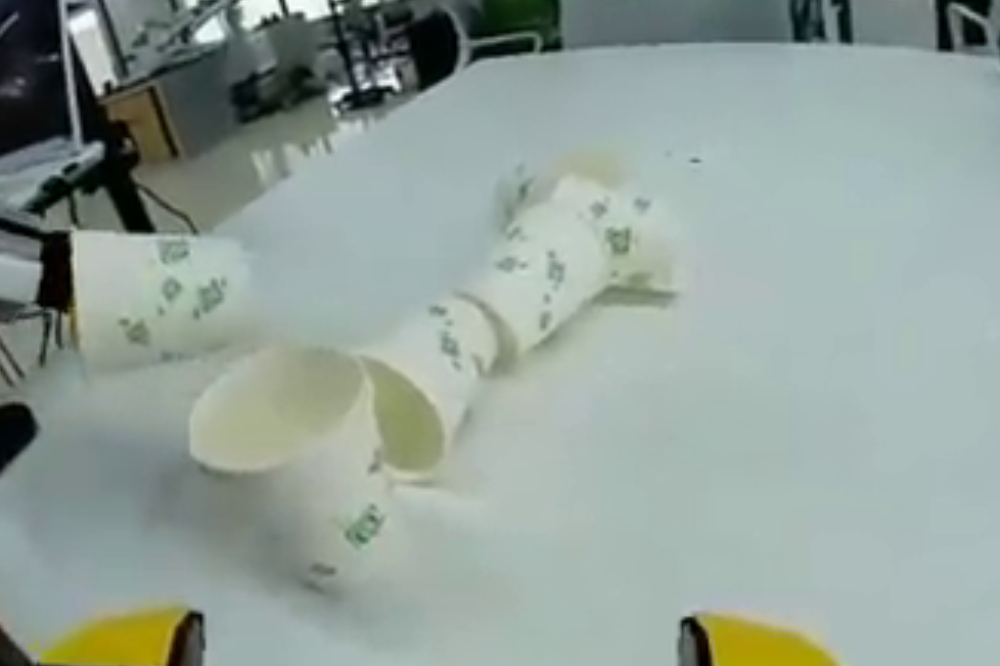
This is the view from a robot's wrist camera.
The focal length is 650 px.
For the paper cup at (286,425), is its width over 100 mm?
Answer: nope
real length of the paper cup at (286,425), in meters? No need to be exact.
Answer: Maybe 0.10 m.
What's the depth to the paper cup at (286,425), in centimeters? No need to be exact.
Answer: That's 25 cm.
